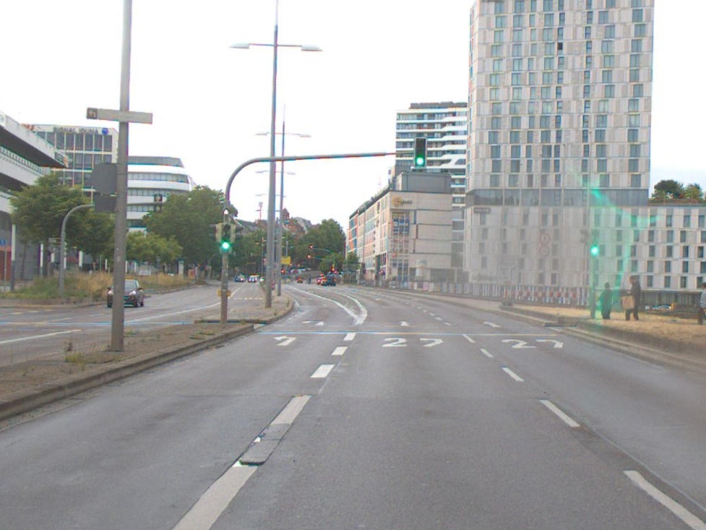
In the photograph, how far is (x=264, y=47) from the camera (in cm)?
5816

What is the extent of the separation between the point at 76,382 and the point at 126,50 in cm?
791

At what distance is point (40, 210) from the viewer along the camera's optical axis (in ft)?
214

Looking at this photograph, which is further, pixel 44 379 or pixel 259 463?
pixel 44 379

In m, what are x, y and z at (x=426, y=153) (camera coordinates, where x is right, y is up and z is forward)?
(2.47, 3.53, 38.86)

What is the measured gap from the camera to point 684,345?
23455 mm

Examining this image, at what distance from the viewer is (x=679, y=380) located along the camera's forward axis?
62.4ft

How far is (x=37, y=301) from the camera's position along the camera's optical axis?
199 ft

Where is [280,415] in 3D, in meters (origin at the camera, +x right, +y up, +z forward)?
(-0.88, -1.74, 14.23)

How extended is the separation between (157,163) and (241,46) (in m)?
36.5

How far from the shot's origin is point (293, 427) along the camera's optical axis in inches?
508

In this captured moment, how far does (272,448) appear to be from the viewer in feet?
36.9

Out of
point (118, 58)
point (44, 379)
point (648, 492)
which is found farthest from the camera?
point (118, 58)

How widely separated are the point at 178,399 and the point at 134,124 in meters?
7.60

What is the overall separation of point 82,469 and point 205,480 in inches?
49.0

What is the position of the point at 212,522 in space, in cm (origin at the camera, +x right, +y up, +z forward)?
(-93, -162, 779)

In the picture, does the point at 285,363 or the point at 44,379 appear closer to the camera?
the point at 44,379

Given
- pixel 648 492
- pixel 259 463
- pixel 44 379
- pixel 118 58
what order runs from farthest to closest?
pixel 118 58
pixel 44 379
pixel 259 463
pixel 648 492

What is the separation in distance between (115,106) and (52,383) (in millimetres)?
7384

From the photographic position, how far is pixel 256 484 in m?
9.40

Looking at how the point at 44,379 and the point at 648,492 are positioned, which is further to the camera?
the point at 44,379

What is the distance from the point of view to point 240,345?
29521 mm

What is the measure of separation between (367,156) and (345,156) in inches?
29.5
